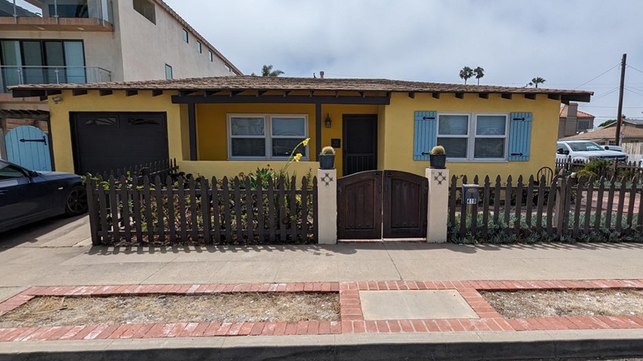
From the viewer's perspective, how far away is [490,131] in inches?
394

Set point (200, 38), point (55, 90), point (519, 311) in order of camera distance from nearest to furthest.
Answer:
point (519, 311), point (55, 90), point (200, 38)

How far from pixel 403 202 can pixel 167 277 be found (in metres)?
3.63

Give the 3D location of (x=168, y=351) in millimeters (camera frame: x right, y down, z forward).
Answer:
(-1229, 1381, 2912)

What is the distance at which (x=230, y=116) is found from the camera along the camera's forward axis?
11091mm

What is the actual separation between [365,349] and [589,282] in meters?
3.09

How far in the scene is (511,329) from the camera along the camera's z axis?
3.07 metres

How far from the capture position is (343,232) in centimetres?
589

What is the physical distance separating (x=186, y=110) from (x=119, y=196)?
16.4ft

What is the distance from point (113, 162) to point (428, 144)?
8870 mm

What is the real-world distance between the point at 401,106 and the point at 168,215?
6.66 meters

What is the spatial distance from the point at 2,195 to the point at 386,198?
20.3 ft

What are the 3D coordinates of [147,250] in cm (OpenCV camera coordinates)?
(-267, 108, 560)

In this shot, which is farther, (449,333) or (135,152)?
(135,152)

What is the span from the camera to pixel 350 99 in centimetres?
961

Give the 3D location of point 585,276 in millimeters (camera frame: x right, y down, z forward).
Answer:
(3320, 1205, 4295)

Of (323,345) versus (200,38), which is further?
(200,38)

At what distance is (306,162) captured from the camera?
9524 millimetres

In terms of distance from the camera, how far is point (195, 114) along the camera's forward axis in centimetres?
1020

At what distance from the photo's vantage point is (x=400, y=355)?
2886 millimetres

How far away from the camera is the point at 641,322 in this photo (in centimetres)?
314

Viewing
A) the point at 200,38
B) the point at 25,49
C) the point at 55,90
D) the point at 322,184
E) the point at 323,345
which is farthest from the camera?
the point at 200,38

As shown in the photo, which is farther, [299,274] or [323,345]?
[299,274]
